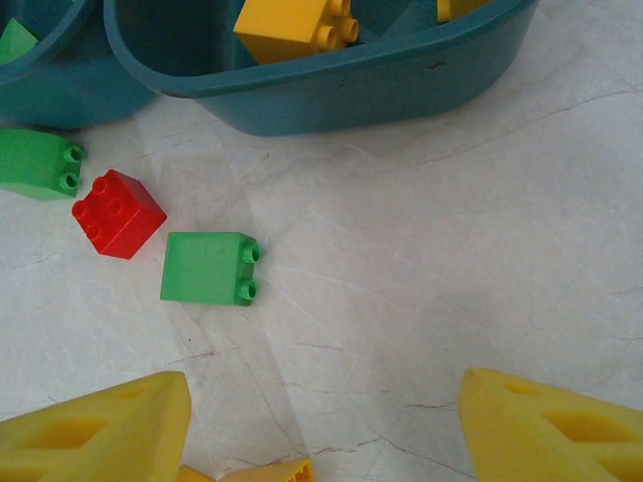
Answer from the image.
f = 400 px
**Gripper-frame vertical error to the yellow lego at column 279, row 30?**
Up: 7.9 cm.

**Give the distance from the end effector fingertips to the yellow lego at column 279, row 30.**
About 14.1 cm.

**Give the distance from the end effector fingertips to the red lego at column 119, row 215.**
About 14.0 cm.

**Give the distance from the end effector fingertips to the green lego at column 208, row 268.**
About 9.6 cm.

